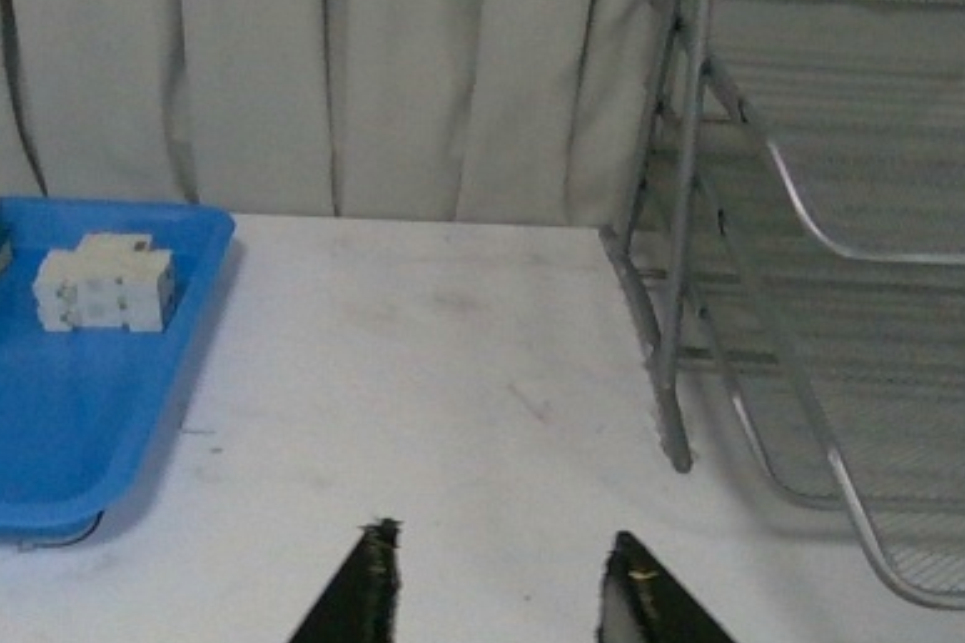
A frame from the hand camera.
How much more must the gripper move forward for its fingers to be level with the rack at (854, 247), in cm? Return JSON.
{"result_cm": 26.6}

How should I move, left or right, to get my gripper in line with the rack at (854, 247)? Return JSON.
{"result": "right"}

